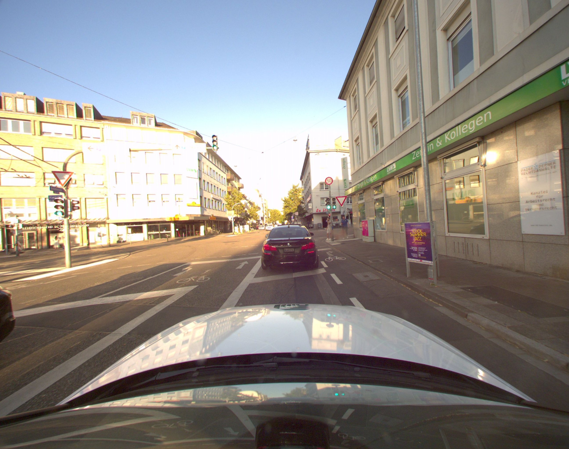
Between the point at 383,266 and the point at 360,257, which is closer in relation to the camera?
the point at 383,266

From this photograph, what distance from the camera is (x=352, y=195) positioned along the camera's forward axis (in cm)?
1657

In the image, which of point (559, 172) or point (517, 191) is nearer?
point (559, 172)

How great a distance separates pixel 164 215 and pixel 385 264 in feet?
108

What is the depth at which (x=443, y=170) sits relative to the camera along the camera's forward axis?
22.4ft

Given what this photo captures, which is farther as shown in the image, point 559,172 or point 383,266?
point 383,266

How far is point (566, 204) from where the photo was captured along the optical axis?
12.9 ft

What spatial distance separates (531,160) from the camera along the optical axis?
4.37 metres

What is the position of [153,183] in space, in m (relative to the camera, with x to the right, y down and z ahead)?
(-23.31, -6.83, 36.69)

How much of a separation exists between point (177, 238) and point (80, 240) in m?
11.1

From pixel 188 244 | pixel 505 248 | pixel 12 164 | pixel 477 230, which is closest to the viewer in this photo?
pixel 505 248

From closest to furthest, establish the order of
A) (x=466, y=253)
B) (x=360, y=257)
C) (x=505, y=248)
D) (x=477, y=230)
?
(x=505, y=248) → (x=477, y=230) → (x=466, y=253) → (x=360, y=257)

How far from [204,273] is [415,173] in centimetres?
854

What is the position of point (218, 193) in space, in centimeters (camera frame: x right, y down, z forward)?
(-1479, -634, 4525)

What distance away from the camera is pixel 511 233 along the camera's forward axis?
15.9 ft

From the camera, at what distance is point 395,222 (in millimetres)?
10127

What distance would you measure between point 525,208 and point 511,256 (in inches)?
44.5

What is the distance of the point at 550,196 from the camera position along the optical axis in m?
4.09

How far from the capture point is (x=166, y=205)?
3191 centimetres

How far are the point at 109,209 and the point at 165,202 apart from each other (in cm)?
721

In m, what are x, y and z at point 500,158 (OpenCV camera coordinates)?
(4.97, -1.50, 4.99)

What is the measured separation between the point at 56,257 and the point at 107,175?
1935cm

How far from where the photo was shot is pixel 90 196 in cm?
2827
